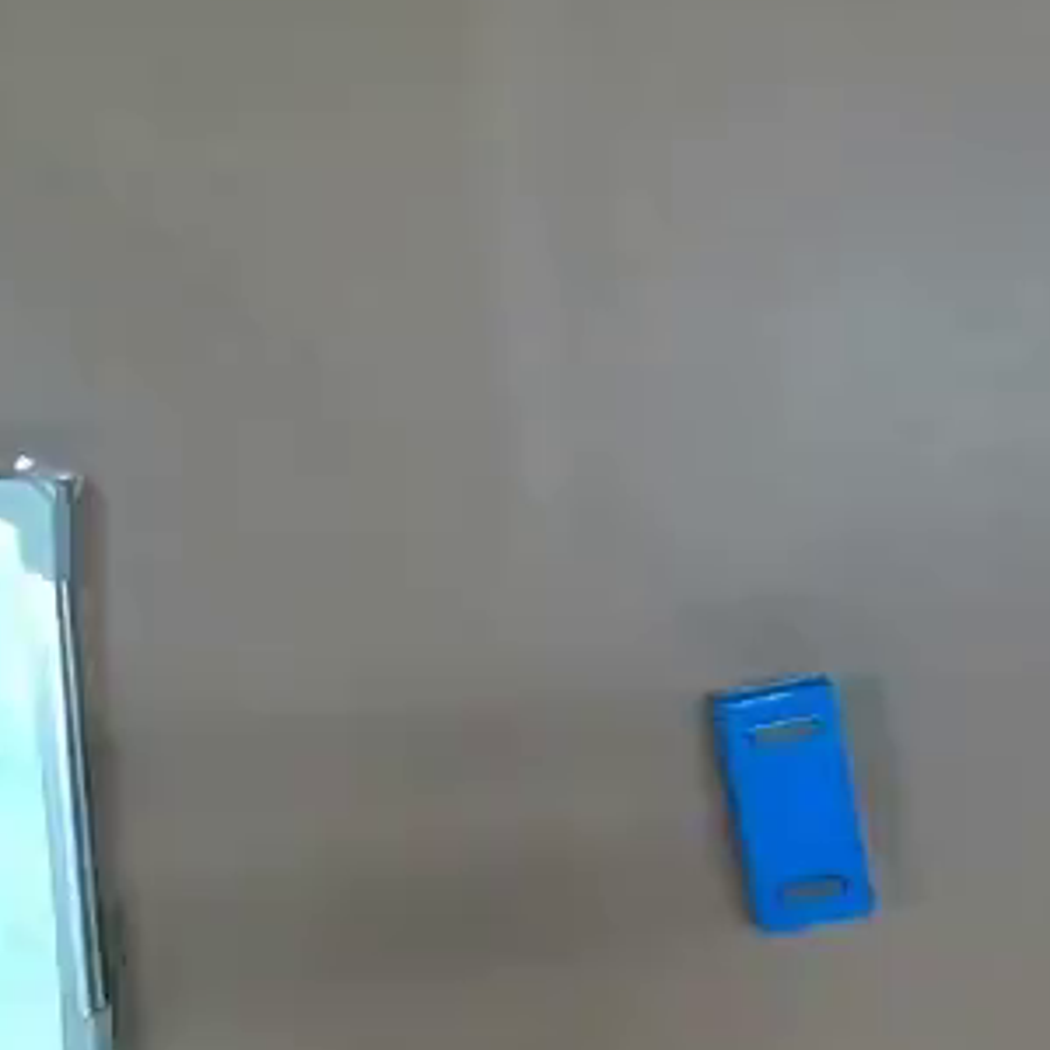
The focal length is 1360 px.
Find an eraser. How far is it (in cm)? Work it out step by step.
Position in the image: (792, 810)
Endpoints: (772, 685), (814, 926)
Apparent size = √((814 - 772)² + (926 - 685)²) = 245 px
Physical size ≈ 11.0 cm
Depth = focal length · physical size / apparent size = 1360 · 11.0 / 245 = 61.1 cm
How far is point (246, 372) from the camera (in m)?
0.614
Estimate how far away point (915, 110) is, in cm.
60.0
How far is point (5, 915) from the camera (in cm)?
63.0
